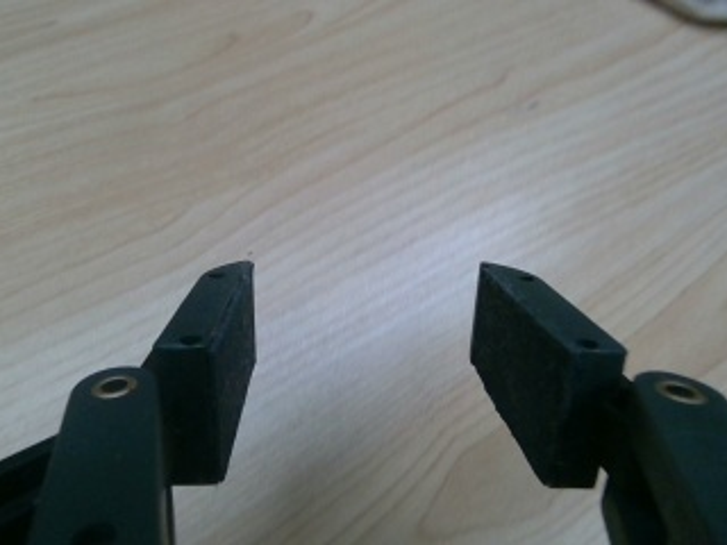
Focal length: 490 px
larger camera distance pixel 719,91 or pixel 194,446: pixel 719,91
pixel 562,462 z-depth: 0.08 metres
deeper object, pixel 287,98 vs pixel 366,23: pixel 366,23
